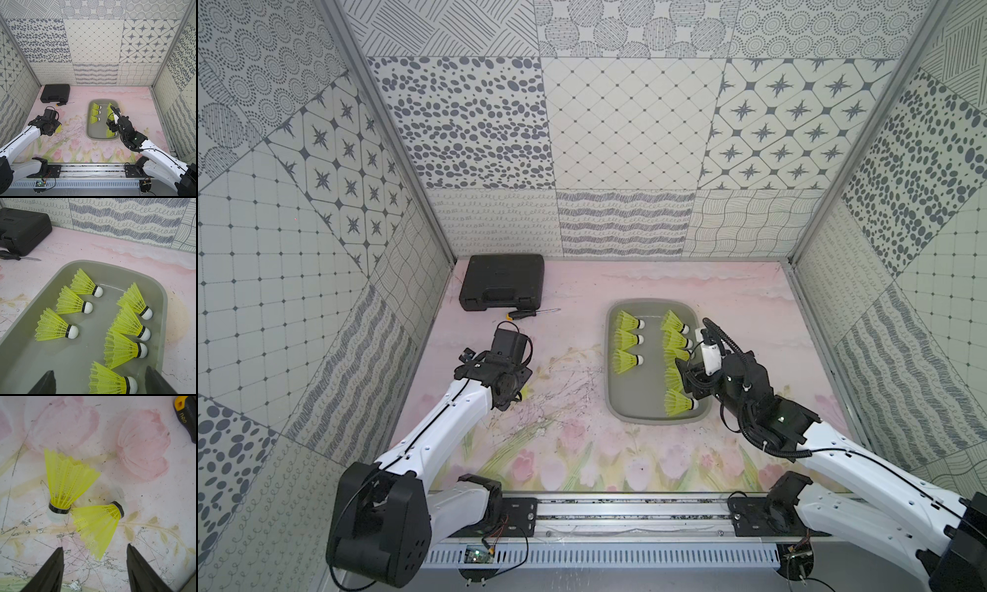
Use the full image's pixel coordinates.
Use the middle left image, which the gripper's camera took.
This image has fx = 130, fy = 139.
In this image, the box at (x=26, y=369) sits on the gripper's left.
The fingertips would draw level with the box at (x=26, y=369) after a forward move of 11 cm.
